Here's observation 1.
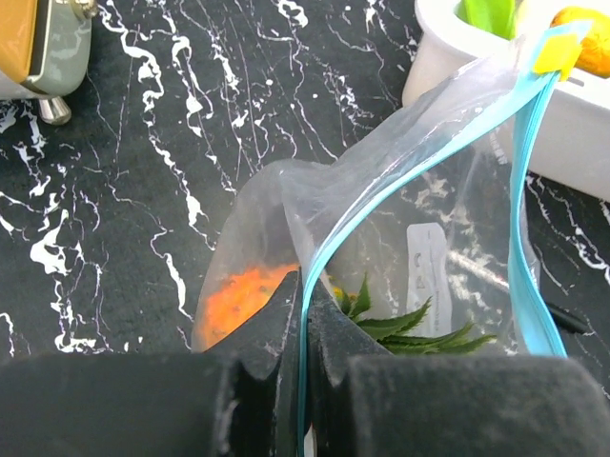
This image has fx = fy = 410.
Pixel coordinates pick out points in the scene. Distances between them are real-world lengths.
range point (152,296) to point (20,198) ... 14.9 cm
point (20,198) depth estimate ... 36.0 cm
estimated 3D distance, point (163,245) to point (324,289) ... 26.1 cm
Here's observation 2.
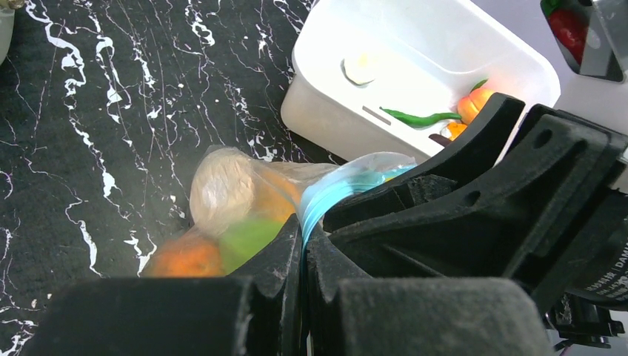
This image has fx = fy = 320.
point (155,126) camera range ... 38.6 cm
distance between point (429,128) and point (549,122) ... 47.9 cm
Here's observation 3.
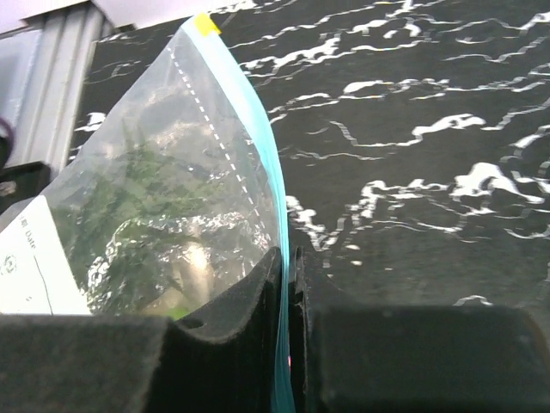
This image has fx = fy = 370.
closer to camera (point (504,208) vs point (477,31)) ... point (504,208)
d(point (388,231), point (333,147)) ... 8.3 cm
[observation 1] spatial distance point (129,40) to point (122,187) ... 16.4 cm
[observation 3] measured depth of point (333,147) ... 30.0 cm
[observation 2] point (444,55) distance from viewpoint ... 57.9 cm
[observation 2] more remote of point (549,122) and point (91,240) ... point (91,240)
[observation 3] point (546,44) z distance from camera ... 28.5 cm
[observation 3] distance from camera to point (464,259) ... 23.8 cm
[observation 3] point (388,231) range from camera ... 26.1 cm
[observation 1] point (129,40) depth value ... 42.2 cm
